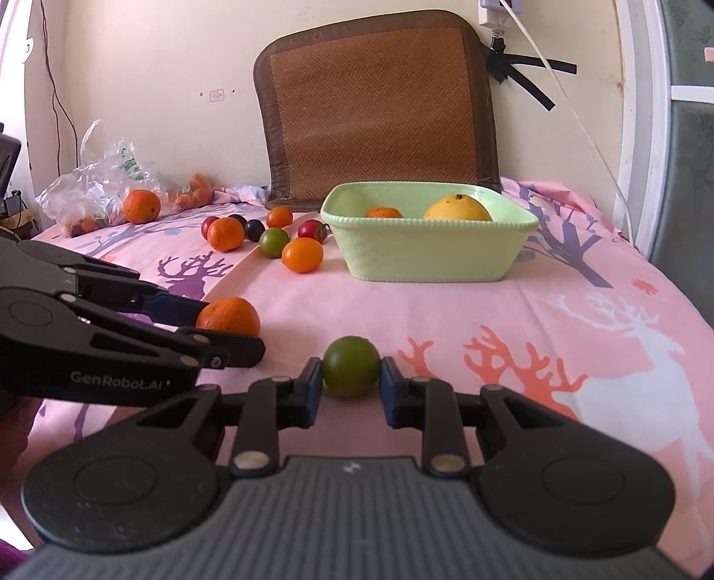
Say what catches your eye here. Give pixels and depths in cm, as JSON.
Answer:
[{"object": "plastic bag", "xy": [96, 178], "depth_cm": 50.6}, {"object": "orange", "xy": [142, 205], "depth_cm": 47.2}, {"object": "green tomato", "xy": [350, 365], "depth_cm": 13.3}]

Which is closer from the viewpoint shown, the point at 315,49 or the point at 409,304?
the point at 409,304

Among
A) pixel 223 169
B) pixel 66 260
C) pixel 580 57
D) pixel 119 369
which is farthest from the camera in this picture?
pixel 223 169

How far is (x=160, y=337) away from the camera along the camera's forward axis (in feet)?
0.37

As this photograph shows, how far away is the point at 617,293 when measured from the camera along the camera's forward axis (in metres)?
0.22

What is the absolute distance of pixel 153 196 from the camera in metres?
0.49

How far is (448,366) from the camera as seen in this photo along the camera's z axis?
0.17 metres

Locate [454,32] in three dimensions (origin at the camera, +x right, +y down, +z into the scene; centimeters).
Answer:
(16.3, -39.1, 38.5)

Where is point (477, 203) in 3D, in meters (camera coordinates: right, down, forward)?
(0.102, -0.065, 0.244)

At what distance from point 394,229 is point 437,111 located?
34.3 centimetres

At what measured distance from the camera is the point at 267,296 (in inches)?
9.57

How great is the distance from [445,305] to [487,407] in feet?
0.48

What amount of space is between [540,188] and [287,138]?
435mm

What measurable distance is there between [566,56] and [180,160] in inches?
30.14

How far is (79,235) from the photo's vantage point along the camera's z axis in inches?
18.57

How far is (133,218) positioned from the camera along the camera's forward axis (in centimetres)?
47.6

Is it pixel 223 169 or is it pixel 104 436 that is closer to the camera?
pixel 104 436

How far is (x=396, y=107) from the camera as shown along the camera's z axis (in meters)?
0.47
